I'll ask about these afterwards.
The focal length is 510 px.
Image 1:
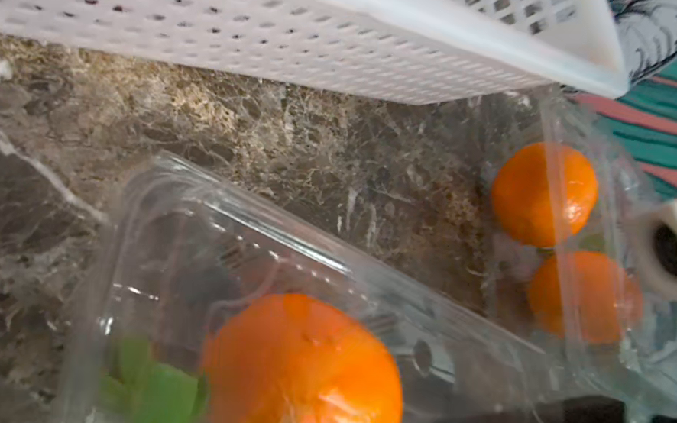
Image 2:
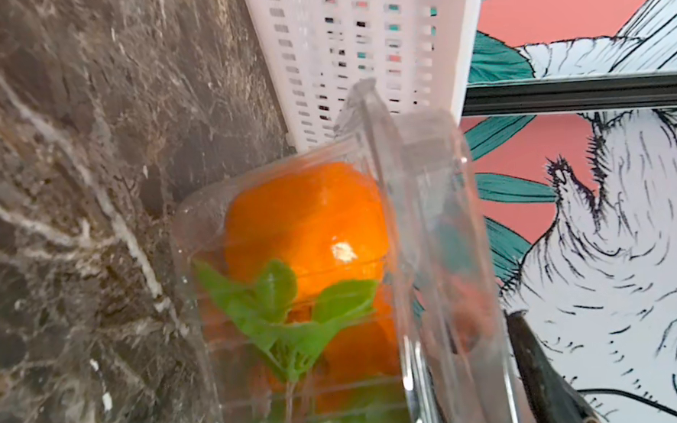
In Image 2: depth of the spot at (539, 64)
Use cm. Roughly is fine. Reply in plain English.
The spot at (539, 64) sits about 74 centimetres away.
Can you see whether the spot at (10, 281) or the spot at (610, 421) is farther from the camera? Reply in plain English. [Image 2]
Probably the spot at (610, 421).
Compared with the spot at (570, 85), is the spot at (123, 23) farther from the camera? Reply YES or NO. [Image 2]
NO
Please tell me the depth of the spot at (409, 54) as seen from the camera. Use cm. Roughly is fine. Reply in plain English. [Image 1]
Approximately 20 centimetres.
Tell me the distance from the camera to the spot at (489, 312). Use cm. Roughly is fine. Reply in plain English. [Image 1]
It's roughly 34 centimetres from the lens.
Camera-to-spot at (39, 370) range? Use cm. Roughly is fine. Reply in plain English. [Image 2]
The spot at (39, 370) sits about 11 centimetres away.
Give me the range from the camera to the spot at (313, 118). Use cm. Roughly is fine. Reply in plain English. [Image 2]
Roughly 32 centimetres.
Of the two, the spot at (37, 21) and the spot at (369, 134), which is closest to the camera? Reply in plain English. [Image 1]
The spot at (37, 21) is closer.
